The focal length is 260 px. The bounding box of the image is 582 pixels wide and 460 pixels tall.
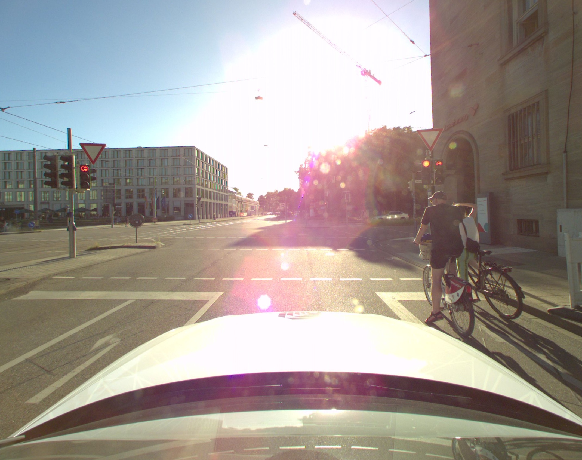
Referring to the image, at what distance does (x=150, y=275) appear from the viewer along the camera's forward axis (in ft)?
22.5

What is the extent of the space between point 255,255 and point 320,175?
142ft

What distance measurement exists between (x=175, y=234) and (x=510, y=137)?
2076cm

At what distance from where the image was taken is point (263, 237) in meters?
16.7

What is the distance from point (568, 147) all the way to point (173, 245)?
14.9 m

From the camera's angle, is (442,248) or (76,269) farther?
(76,269)

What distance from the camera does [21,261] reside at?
9378mm

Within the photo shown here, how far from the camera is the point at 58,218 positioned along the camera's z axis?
258 feet

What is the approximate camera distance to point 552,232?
766 centimetres

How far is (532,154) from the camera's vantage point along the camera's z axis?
321 inches

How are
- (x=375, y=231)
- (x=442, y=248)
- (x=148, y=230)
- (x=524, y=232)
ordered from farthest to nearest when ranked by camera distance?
(x=148, y=230) → (x=375, y=231) → (x=524, y=232) → (x=442, y=248)

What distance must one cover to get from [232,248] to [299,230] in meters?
10.2

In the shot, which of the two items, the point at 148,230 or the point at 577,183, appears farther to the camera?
the point at 148,230

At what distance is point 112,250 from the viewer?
11040 millimetres

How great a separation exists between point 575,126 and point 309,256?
834 cm

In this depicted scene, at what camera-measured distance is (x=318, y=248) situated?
1159 cm

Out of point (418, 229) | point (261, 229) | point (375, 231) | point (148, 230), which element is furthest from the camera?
point (148, 230)

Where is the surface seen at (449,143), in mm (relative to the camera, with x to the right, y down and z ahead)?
(7763, -4182, 12545)

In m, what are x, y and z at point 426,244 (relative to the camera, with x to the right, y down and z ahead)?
(2.03, 0.22, 3.93)

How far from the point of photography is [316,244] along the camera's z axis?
1313 cm

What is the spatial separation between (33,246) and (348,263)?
16627 mm

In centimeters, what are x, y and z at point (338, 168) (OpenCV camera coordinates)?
(847, -1090, 4608)

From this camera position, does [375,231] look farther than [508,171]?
Yes
